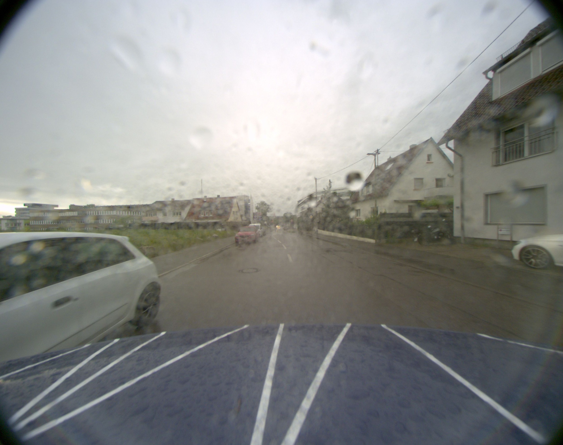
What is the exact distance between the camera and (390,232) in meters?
13.6

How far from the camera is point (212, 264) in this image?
8.92 meters

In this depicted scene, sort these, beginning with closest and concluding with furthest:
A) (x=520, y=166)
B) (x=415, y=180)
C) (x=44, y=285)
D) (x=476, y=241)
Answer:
(x=44, y=285)
(x=520, y=166)
(x=476, y=241)
(x=415, y=180)

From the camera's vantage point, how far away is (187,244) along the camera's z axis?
581 inches

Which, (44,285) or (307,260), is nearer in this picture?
(44,285)

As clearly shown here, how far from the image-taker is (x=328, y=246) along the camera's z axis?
46.4 feet

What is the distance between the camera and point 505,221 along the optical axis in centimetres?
924

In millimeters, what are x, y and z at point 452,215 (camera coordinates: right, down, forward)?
(11542, -617, 13410)

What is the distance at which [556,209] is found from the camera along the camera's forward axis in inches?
291

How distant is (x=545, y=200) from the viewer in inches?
302

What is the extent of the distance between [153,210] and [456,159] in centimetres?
5915

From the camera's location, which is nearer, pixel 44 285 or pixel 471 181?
pixel 44 285

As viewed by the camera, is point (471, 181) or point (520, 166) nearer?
point (520, 166)

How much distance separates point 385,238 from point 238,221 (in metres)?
34.0

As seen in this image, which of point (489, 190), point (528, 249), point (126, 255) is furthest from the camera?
point (489, 190)

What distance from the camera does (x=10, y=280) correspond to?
1730 mm

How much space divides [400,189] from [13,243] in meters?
29.7

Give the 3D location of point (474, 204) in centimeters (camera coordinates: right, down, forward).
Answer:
(1017, -105, 1050)

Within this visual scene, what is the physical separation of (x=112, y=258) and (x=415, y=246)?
13.1 meters

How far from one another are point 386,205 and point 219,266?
1804cm

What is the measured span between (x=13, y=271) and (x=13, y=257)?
153 millimetres

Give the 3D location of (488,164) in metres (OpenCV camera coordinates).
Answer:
(10.16, -2.95, 9.76)

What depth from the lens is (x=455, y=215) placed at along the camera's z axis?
11.6 m
